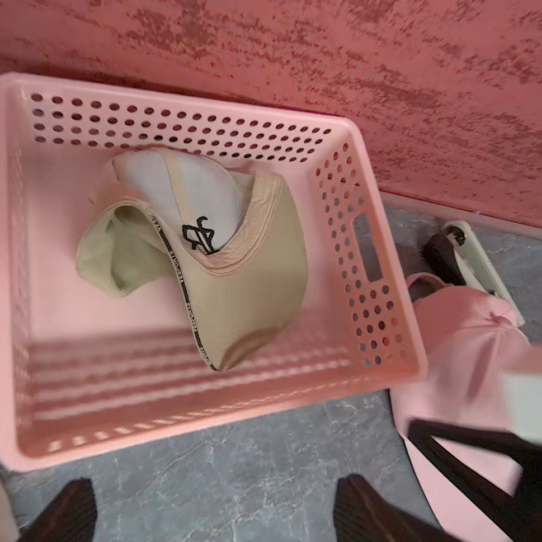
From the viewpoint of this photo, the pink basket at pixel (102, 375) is 0.312 metres away.
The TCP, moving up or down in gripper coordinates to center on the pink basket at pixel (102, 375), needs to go 0.118 metres down.
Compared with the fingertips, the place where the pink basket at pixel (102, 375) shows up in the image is higher.
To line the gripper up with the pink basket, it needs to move 0.093 metres left.
